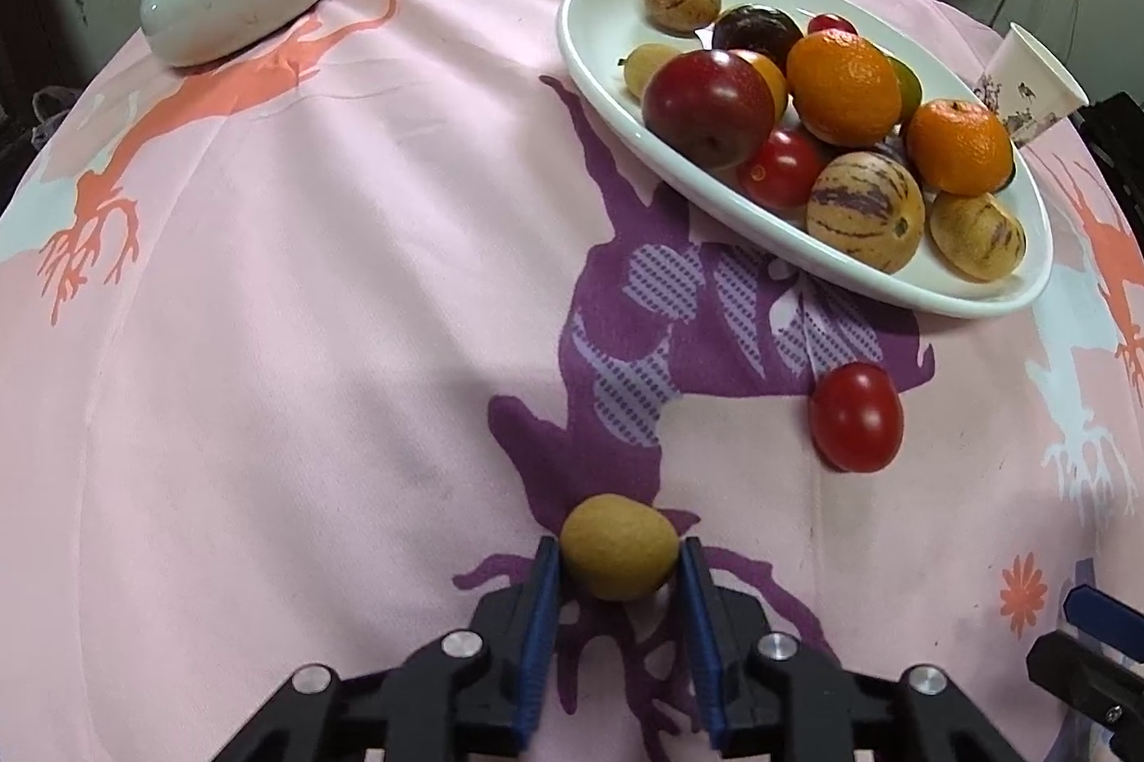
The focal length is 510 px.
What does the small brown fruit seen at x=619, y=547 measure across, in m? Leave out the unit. 0.027
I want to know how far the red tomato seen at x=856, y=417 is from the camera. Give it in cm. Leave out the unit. 12.9
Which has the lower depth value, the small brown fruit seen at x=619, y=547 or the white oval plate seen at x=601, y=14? small brown fruit
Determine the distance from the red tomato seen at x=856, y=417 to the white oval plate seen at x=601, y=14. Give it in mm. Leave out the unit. 206
